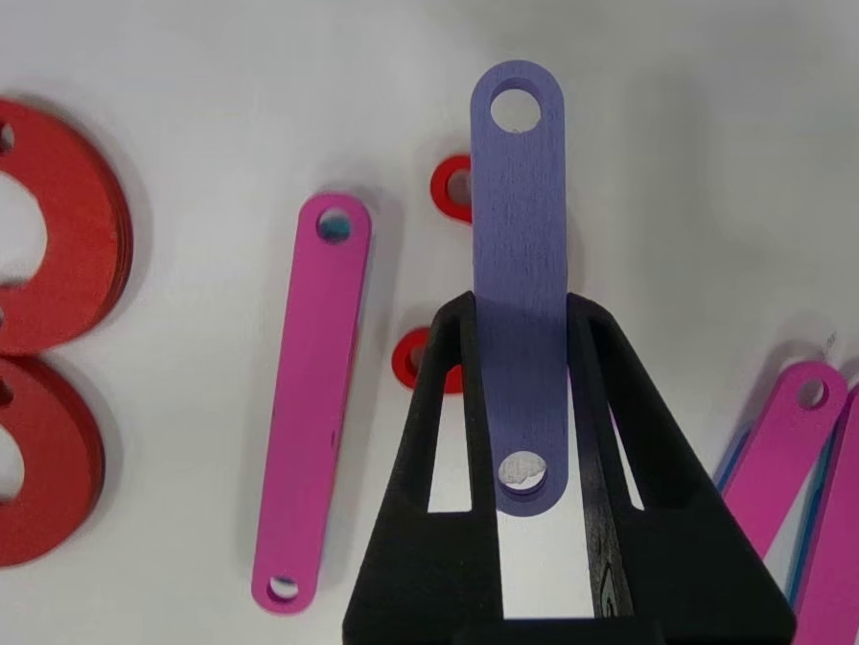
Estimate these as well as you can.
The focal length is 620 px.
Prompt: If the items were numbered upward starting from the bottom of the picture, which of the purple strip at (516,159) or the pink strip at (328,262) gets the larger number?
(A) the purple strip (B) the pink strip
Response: (A) the purple strip

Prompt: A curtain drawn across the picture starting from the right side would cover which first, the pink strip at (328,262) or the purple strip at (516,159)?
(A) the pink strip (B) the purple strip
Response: (B) the purple strip

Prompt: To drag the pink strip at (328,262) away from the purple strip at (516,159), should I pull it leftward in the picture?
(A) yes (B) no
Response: (A) yes

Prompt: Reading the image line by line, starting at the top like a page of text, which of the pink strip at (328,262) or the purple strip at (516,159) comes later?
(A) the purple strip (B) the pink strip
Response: (B) the pink strip

